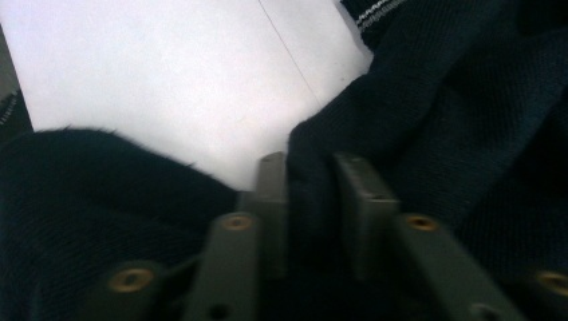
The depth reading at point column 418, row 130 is 10.5 cm.
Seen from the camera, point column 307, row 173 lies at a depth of 9.7 cm.
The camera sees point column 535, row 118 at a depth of 9.5 cm.
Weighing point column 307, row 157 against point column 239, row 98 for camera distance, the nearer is point column 307, row 157.
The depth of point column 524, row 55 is 10.0 cm.
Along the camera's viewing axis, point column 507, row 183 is 11.1 cm out.
